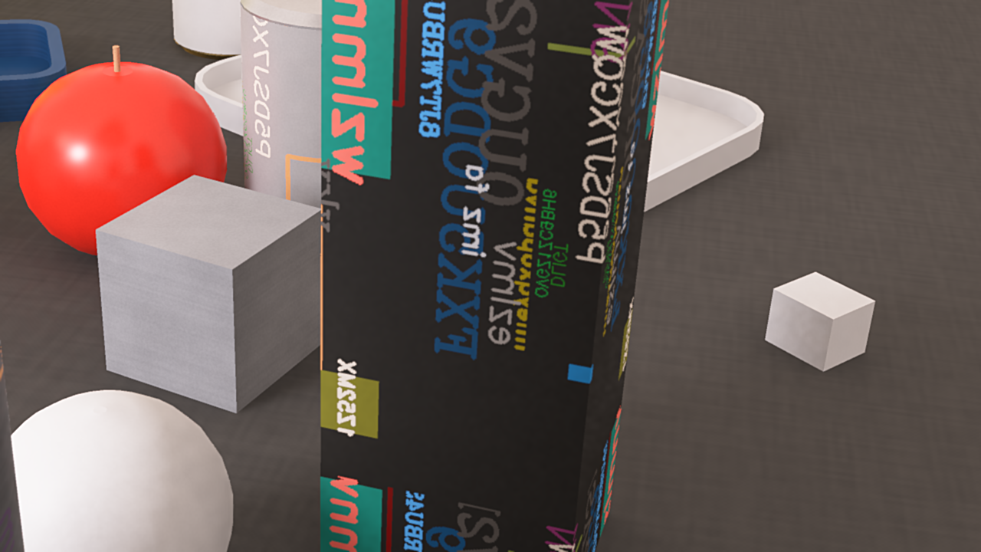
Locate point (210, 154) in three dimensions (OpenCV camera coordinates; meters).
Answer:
(-0.112, -0.049, 0.569)

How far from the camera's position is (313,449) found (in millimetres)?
476

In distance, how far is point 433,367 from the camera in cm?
36.8

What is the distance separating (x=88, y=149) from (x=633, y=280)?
0.24 metres

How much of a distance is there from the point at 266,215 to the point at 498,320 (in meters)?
0.17

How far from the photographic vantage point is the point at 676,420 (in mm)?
504

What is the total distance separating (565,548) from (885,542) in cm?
12.4

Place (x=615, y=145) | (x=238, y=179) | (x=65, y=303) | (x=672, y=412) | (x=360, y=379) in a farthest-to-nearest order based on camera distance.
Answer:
(x=238, y=179) > (x=65, y=303) > (x=672, y=412) > (x=360, y=379) > (x=615, y=145)

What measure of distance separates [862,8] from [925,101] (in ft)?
0.60

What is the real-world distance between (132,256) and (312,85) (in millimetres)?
107

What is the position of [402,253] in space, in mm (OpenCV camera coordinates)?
(-22, -6, 356)

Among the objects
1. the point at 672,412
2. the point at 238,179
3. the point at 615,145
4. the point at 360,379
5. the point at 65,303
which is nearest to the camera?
the point at 615,145

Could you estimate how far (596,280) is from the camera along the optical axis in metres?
0.34

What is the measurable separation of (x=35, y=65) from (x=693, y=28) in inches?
16.12

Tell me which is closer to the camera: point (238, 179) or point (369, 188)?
point (369, 188)

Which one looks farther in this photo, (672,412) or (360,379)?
(672,412)

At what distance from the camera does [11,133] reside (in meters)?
0.70

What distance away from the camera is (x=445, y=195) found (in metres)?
0.34

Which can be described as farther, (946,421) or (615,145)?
(946,421)

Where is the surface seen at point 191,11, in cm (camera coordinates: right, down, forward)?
(-16.9, -15.0, 80.3)

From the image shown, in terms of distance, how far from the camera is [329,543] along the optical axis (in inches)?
15.89

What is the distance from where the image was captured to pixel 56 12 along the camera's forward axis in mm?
876

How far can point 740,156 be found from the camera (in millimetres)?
722
